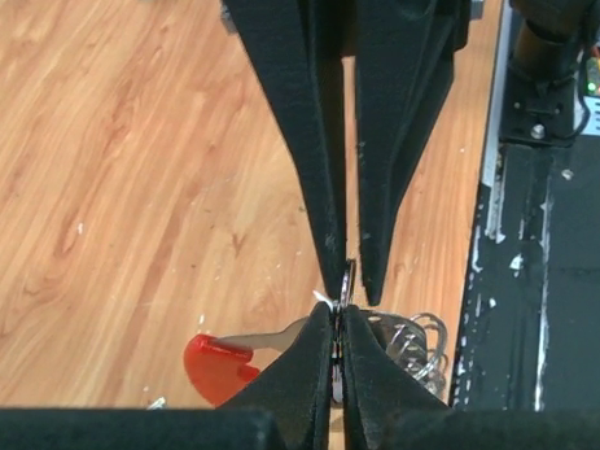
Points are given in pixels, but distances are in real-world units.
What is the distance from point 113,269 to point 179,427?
50.2 centimetres

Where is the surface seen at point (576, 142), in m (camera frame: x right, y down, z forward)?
(0.268, -0.080, 0.524)

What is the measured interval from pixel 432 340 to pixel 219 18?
1.432 ft

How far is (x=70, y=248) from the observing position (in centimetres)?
52.4

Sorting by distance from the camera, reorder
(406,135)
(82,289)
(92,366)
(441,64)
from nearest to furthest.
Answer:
1. (406,135)
2. (441,64)
3. (92,366)
4. (82,289)

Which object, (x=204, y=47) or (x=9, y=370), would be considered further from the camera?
(x=204, y=47)

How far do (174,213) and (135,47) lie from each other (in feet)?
0.747

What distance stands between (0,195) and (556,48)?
1.796 feet

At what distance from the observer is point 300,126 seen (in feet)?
0.426

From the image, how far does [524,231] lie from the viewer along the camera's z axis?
0.487 metres

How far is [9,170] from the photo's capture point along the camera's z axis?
57.5 centimetres

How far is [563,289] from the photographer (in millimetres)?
456

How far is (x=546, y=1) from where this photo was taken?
1.503 ft

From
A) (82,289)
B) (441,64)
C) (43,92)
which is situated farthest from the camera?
(43,92)

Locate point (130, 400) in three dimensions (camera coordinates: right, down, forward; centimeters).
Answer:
(-13.4, 13.9, 45.1)

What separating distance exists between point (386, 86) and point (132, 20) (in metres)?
0.619

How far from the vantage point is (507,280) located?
46.7cm

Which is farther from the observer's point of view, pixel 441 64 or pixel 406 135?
pixel 441 64

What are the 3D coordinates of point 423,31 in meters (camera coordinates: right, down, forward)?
(0.025, -0.039, 0.114)

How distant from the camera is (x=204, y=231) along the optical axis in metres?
0.519

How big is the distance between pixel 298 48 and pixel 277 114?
0.016 metres

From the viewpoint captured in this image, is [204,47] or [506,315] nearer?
[506,315]

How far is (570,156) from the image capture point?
1.698 feet
